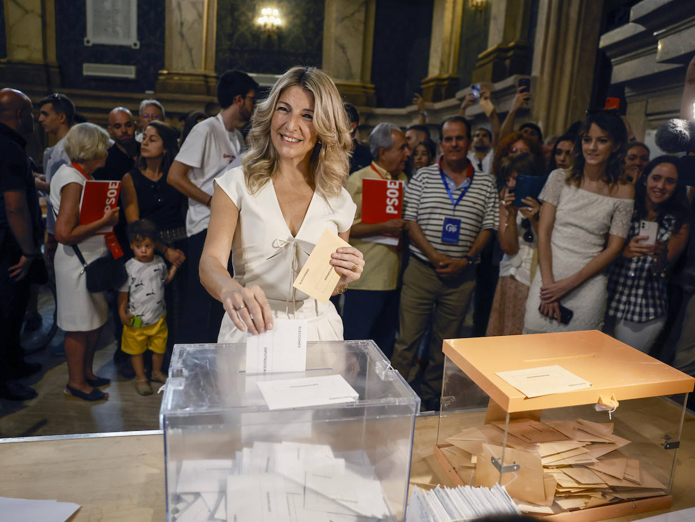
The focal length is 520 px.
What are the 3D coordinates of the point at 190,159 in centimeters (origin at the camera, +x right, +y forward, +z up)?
(-91, 301, 59)

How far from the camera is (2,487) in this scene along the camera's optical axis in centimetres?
110

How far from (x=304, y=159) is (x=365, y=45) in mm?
7850

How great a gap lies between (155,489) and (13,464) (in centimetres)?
34

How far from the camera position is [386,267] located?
9.84ft

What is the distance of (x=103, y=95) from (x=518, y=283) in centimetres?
753

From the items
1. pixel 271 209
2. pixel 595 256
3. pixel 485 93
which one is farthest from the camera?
pixel 485 93

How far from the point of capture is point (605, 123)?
2.38 m

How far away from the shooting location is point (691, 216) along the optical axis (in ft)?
7.86

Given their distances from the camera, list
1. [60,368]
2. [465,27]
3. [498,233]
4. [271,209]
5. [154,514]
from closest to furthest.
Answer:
[154,514] < [271,209] < [498,233] < [60,368] < [465,27]

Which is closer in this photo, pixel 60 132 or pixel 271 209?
pixel 271 209

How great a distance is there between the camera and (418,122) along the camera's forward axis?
7.65 m

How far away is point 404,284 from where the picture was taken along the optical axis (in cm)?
304

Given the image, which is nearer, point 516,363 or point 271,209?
point 516,363

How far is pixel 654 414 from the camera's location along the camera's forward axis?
125cm

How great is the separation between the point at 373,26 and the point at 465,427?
870 cm

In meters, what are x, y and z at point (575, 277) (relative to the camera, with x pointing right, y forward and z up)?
(1.11, 2.50, -0.08)

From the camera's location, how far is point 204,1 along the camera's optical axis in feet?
26.7

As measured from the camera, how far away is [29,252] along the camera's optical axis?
2923 millimetres

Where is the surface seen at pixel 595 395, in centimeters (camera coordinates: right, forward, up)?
(54, 112, -29)

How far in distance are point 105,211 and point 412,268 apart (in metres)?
1.77

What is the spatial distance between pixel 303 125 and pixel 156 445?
37.9 inches
